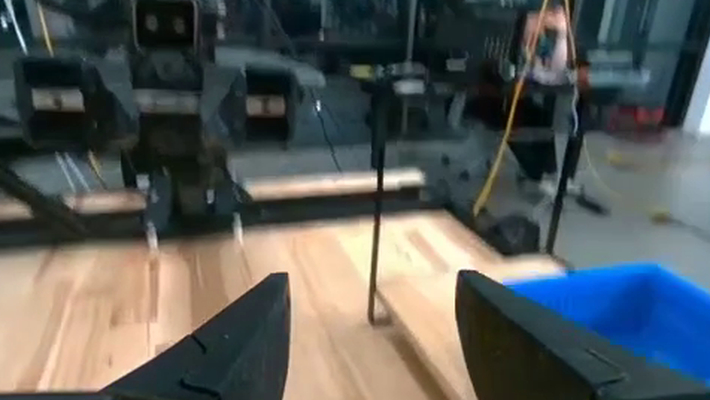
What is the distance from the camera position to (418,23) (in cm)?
382.3

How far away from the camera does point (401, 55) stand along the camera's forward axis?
3.875 metres

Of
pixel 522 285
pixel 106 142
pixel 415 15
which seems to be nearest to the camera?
pixel 106 142

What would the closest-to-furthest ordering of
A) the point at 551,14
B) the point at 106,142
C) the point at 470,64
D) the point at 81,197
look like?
the point at 106,142, the point at 81,197, the point at 470,64, the point at 551,14

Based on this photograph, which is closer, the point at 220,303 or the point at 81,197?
the point at 220,303

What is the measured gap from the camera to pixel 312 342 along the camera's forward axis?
44.0 centimetres

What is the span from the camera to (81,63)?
11.37 inches

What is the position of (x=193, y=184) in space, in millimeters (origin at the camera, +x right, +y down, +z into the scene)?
(-206, -20, 606)

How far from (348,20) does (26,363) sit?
3630 millimetres

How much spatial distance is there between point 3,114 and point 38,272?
49.9cm

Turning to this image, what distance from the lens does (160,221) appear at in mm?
609

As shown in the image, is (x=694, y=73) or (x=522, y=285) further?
(x=694, y=73)

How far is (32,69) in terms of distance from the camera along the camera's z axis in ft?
0.904

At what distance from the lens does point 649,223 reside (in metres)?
2.796

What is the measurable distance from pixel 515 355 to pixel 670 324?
1.117 ft

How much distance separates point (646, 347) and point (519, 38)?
2.372 meters

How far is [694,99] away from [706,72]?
0.239 m

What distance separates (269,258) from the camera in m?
0.581

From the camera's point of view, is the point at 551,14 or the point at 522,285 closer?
the point at 522,285

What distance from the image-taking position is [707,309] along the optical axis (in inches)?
12.89

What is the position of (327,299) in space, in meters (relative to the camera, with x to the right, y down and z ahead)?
(-0.030, 0.104, 0.506)

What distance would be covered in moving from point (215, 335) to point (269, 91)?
268 mm

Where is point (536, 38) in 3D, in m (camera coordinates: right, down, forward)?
(0.929, -0.833, 2.542)
